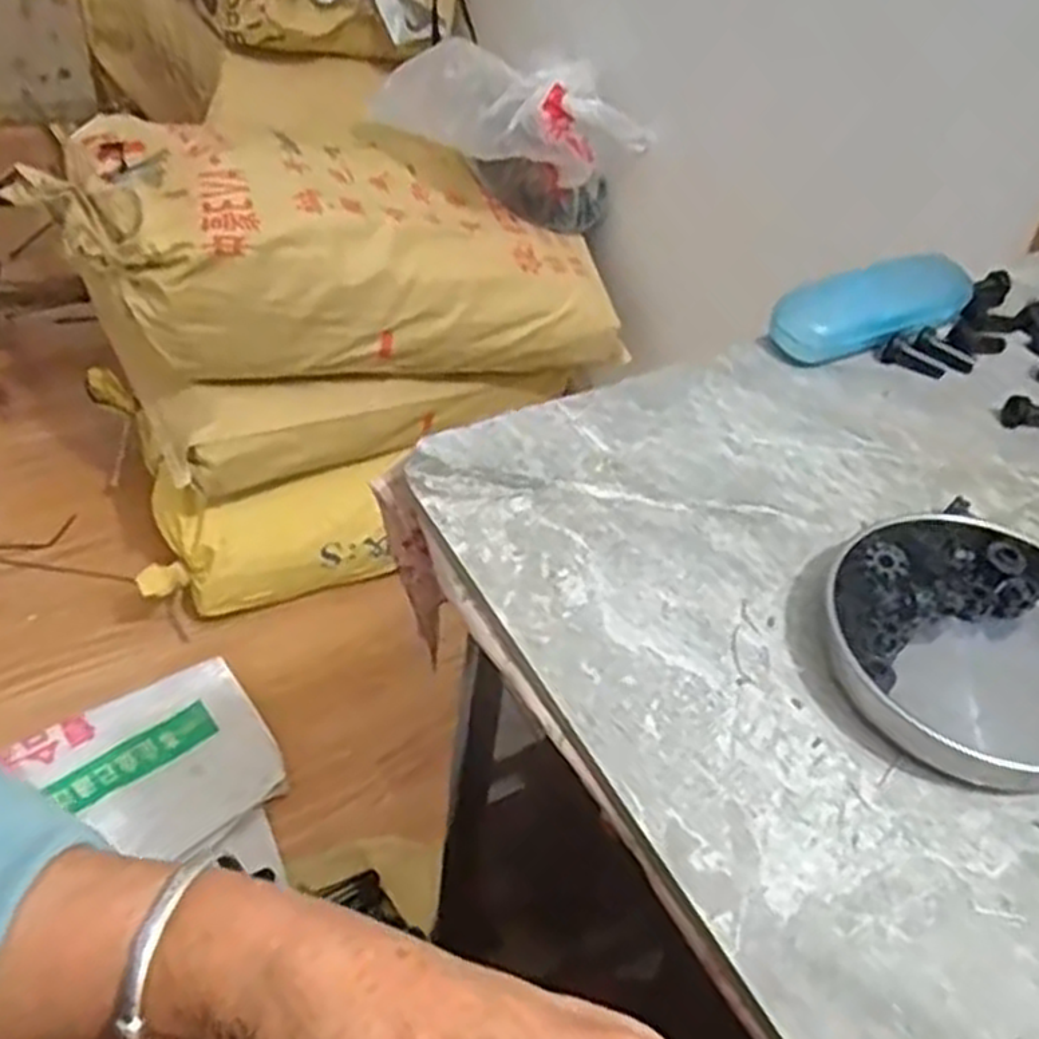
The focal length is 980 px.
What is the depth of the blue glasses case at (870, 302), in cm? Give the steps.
Edge pixels: (768, 337), (970, 277)
True span ≈ 13.4 cm
Apparent span = √((970 - 768)² + (337 - 277)²) = 211 px
Distance = focal length · true span / apparent span = 980 · 13.4 / 211 = 62.2 cm
